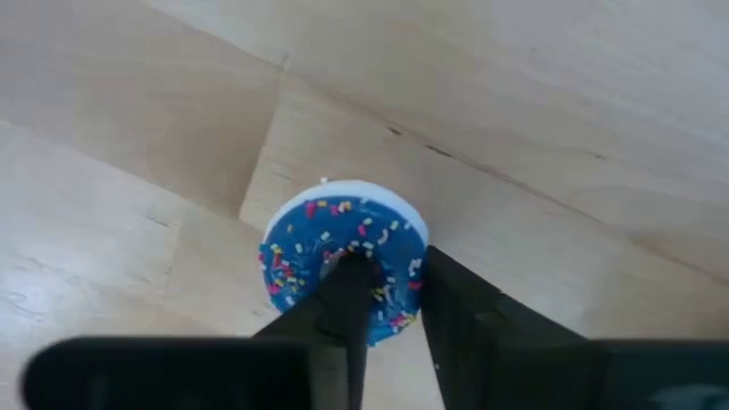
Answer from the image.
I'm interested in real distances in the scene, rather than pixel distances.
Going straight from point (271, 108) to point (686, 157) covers 4.2 in.
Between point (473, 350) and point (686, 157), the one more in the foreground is point (473, 350).
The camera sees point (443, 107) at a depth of 3.7 in.
